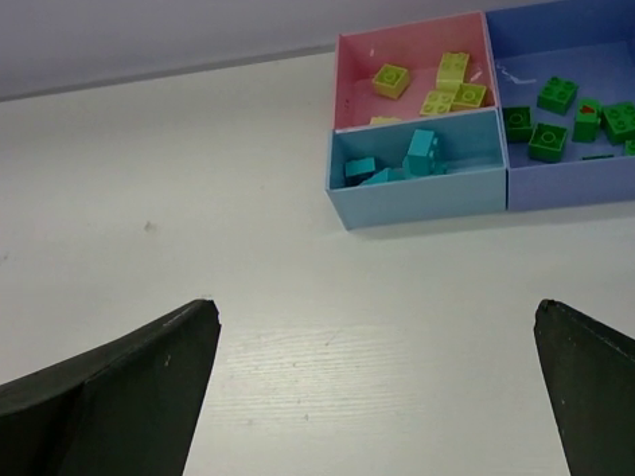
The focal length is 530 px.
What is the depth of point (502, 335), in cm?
46.4
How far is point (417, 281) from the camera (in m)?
0.51
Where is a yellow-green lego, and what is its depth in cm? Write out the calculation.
Pixel: (392, 81)
Edge pixels: (383, 96), (398, 66)
Span in the image = sqrt((398 - 383)^2 + (96 - 66)^2) = 34 px
Real span: about 4.2 cm
Distance from the camera = focal length * real span / span in the image = 530 * 4.2 / 34 = 65.5 cm
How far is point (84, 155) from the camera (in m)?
0.70
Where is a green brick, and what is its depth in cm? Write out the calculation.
Pixel: (546, 144)
Edge pixels: (531, 139), (564, 146)
Span in the image = sqrt((564 - 531)^2 + (146 - 139)^2) = 34 px
Real span: about 3.3 cm
Distance from the camera = focal length * real span / span in the image = 530 * 3.3 / 34 = 51.4 cm
